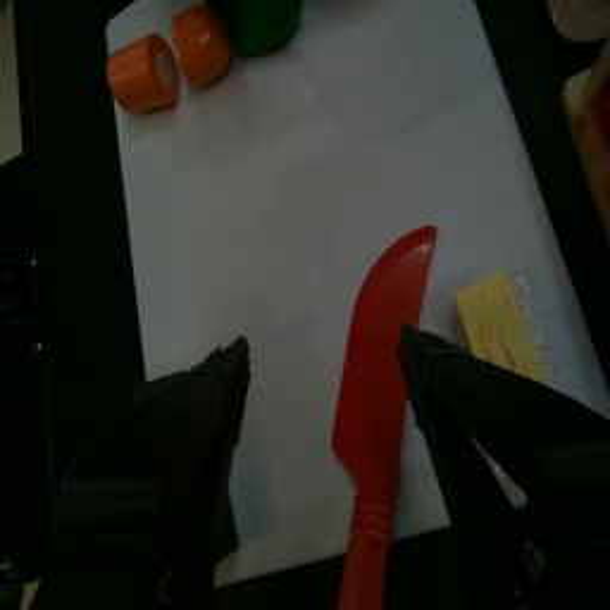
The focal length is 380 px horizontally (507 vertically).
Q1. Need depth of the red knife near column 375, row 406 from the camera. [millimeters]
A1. around 216mm

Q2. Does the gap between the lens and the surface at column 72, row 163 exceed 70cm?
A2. nope

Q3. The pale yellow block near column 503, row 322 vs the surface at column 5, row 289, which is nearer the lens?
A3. the pale yellow block near column 503, row 322

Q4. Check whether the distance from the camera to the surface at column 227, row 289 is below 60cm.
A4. yep

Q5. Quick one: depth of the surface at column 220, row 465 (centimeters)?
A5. around 11.5cm

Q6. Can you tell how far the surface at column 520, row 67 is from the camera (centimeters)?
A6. around 21.7cm

